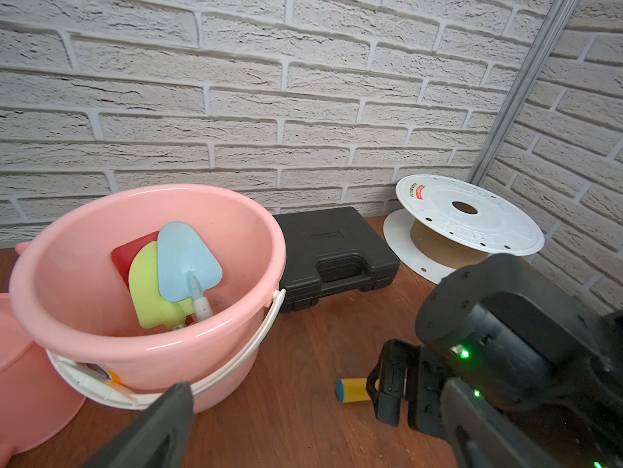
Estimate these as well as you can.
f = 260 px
Would turning the camera left swing it toward or away from the pale blue trowel at (185, 263)?
a) toward b) away from
a) toward
Is the pale blue trowel at (185, 263) in the direction the gripper goes when it moves left in the camera image?
a) yes b) no
a) yes
